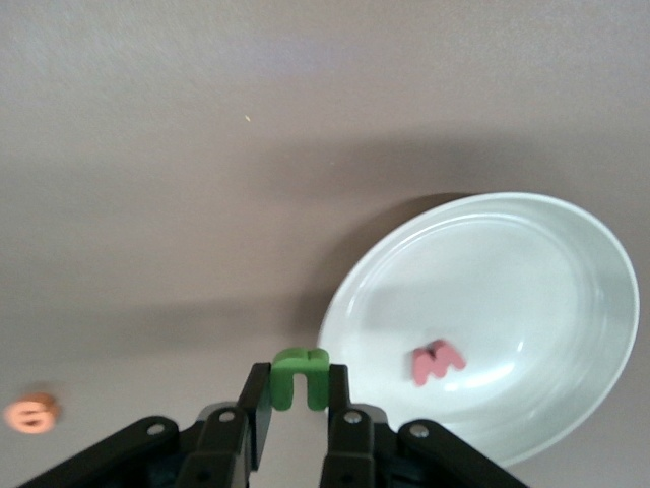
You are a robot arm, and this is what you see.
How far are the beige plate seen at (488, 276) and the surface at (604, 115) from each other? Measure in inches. 4.3 inches
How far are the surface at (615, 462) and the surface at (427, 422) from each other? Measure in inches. 12.2 inches
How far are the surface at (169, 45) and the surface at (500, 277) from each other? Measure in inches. 8.8 inches
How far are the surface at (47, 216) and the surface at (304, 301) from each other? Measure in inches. 6.0 inches
